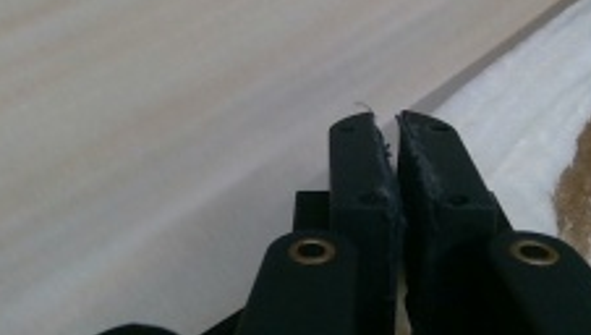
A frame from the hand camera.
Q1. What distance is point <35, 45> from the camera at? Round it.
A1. approximately 16 cm

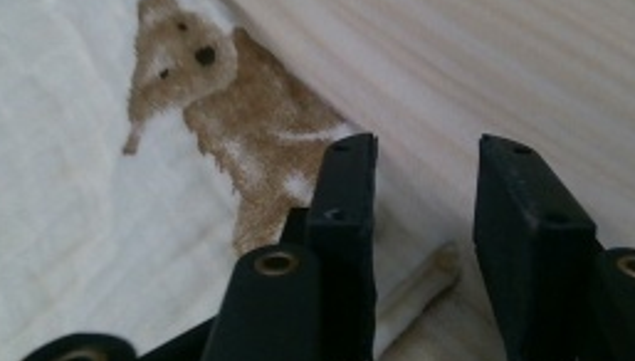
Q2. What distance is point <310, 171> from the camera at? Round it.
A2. approximately 11 cm

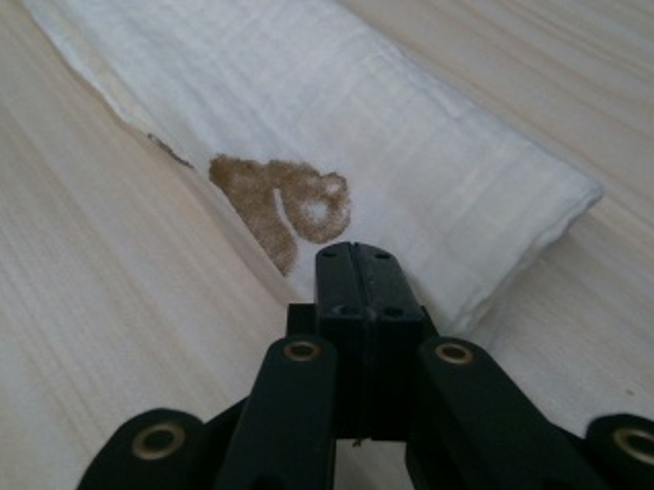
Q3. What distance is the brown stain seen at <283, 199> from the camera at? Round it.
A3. approximately 12 cm

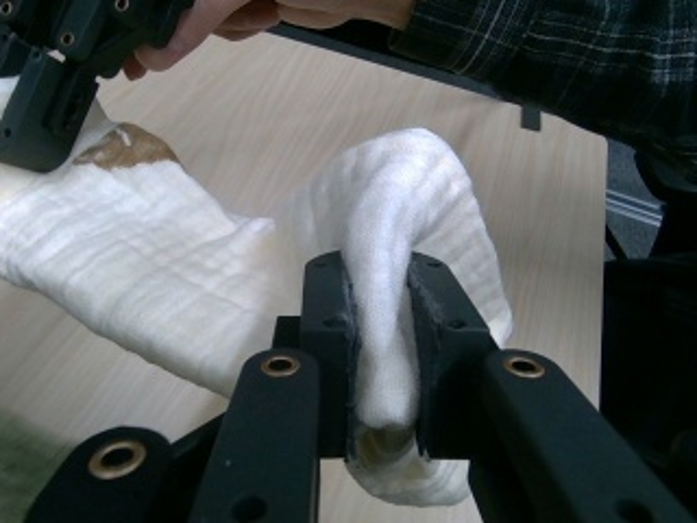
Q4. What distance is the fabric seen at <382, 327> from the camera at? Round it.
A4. approximately 9 cm

